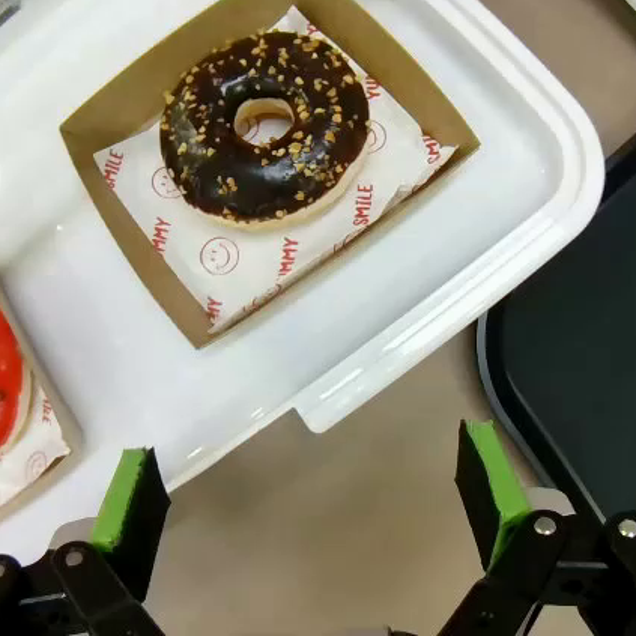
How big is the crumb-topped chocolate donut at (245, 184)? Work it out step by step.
True size: about 9.0 cm
Edge pixels: (173, 176), (360, 83)
Size in pixels = sqrt((360 - 173)^2 + (176 - 83)^2) = 209 px
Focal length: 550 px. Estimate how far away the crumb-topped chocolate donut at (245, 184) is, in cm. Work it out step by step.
Depth = focal length * true size / size in pixels = 550 * 9.0 / 209 = 23.7 cm
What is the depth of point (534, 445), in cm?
21.9
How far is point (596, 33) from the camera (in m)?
0.24
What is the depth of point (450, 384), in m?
0.23
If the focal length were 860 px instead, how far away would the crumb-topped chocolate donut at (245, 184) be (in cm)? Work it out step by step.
Depth = focal length * true size / size in pixels = 860 * 9.0 / 209 = 37.0 cm
